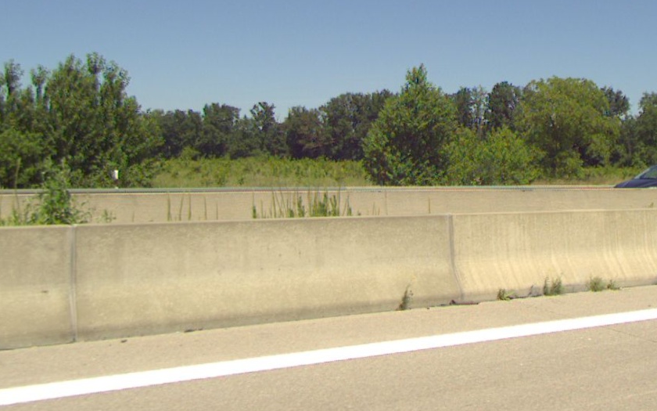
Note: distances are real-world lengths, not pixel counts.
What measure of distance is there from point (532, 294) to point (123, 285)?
398 centimetres

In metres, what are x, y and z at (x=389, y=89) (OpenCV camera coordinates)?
(2.79, -5.05, 34.61)

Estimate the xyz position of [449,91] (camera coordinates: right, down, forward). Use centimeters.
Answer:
(563, -505, 3507)

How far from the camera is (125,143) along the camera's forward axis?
30556 mm

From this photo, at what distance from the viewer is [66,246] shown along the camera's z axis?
242 inches

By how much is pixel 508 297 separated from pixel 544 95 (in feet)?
229

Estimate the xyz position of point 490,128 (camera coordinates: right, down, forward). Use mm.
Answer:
(8161, -3655, 37796)

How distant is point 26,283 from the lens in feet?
19.7

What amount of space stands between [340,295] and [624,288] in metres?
3.20

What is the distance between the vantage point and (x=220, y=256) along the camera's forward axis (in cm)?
666

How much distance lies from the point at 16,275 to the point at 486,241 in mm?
4340

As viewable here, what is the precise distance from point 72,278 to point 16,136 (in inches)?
908

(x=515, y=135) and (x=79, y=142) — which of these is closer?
(x=79, y=142)

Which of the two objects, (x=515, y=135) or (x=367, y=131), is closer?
(x=367, y=131)

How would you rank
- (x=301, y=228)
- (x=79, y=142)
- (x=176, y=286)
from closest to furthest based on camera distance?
(x=176, y=286) → (x=301, y=228) → (x=79, y=142)

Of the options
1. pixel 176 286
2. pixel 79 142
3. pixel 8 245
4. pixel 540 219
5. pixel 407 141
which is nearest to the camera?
pixel 8 245

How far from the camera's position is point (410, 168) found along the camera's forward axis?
34.1 metres

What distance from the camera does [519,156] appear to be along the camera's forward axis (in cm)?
3777

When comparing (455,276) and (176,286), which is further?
(455,276)

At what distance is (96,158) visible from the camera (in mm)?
30309

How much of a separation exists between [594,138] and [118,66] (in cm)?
5658

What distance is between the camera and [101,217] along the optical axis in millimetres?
7298

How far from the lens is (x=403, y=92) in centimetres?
3379
